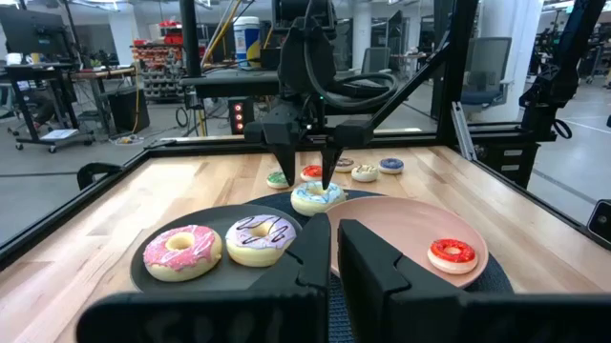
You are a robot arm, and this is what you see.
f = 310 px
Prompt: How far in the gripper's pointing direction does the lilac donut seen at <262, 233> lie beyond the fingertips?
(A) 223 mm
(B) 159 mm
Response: A

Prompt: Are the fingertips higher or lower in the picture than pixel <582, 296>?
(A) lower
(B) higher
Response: B

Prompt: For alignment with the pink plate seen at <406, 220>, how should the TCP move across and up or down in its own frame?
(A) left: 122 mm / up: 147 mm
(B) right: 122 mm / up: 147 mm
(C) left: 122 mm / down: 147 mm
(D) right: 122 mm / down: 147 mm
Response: D

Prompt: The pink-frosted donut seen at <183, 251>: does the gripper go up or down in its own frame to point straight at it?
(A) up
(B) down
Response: B

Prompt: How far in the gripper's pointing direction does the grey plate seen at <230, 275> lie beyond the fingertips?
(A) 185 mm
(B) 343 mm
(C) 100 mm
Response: A

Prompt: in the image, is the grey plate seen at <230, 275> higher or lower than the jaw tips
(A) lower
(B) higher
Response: A

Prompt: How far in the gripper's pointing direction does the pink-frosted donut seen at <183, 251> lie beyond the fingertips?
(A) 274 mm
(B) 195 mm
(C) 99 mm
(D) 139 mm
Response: B

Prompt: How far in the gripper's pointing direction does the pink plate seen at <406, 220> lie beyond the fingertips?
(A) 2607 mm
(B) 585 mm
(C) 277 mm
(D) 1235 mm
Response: C

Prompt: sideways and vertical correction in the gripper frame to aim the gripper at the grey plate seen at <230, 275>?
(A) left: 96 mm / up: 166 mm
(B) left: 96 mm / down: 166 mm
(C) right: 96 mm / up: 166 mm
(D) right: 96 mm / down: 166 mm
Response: B

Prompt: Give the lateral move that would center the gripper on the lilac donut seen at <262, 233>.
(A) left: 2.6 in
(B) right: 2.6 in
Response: A

